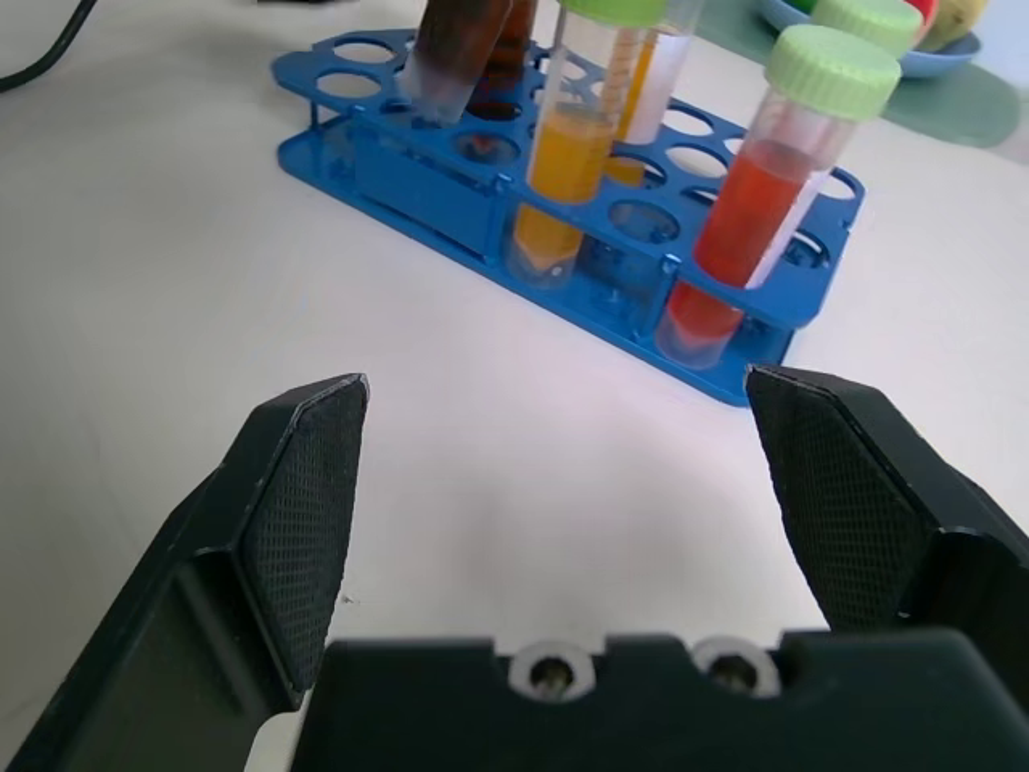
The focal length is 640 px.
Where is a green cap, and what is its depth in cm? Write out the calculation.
Position in the image: (830, 71)
Endpoints: (776, 46), (888, 97)
Size in pixels = √((888 - 776)² + (97 - 46)²) = 123 px
Actual size ≈ 3.3 cm
Distance from the camera = focal length × actual size / size in pixels = 640 × 3.3 / 123 = 17.2 cm
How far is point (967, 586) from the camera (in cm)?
6.1
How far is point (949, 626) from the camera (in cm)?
6.3
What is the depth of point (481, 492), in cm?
19.3
